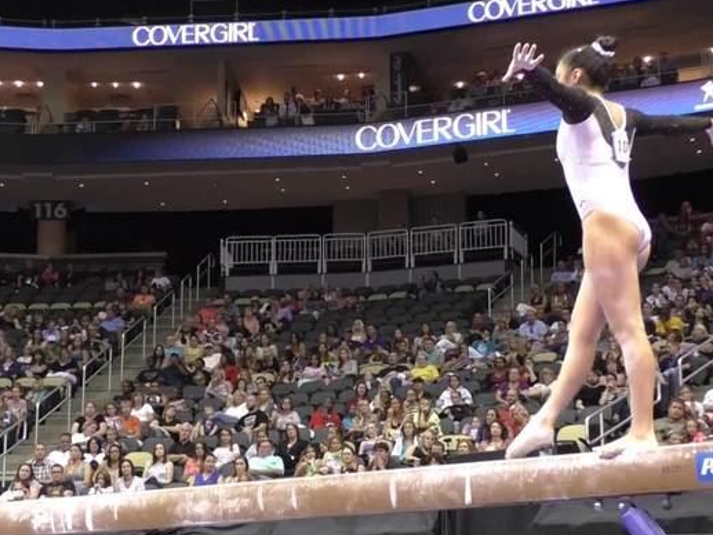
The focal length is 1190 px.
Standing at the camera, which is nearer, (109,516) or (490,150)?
(109,516)

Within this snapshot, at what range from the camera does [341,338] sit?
17924mm

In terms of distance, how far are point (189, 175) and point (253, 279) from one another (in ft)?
8.01

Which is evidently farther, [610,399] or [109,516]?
[610,399]

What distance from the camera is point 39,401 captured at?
16519 millimetres

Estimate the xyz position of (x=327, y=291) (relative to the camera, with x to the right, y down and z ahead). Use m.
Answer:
(-0.50, 0.42, 20.58)

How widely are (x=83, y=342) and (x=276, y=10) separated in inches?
383

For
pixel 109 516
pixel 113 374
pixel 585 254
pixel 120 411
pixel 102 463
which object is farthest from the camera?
pixel 113 374

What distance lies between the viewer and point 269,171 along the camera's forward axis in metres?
22.5

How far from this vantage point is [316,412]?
561 inches

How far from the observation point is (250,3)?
83.7 feet

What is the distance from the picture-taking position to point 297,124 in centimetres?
2160

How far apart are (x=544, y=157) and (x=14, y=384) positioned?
10.1m

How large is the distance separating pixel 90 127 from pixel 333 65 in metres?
5.50

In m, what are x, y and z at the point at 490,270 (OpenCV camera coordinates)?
(2.34, 0.06, 20.86)

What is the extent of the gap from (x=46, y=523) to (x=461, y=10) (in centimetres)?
1779

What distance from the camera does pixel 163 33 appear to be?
2301 centimetres

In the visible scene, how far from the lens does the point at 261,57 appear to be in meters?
24.4

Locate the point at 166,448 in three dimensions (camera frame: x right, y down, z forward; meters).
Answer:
(-2.09, 1.99, 13.12)

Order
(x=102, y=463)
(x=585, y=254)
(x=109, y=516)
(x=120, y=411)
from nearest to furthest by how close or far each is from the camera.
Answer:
(x=585, y=254), (x=109, y=516), (x=102, y=463), (x=120, y=411)

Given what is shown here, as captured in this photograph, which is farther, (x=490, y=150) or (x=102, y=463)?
(x=490, y=150)

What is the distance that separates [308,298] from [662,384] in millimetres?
9554

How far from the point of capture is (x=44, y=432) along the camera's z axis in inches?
658
